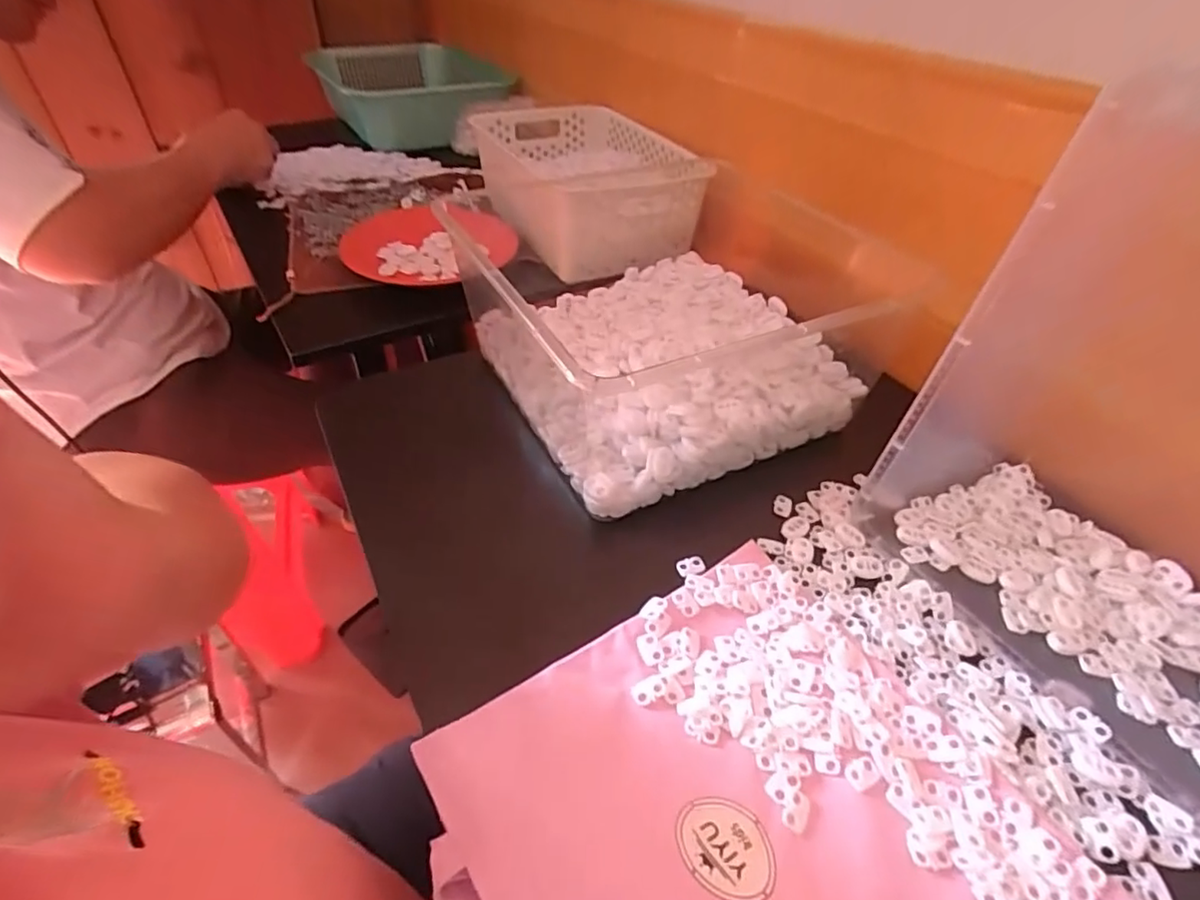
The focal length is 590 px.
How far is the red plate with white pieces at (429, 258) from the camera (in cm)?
69.5
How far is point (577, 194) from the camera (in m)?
0.689
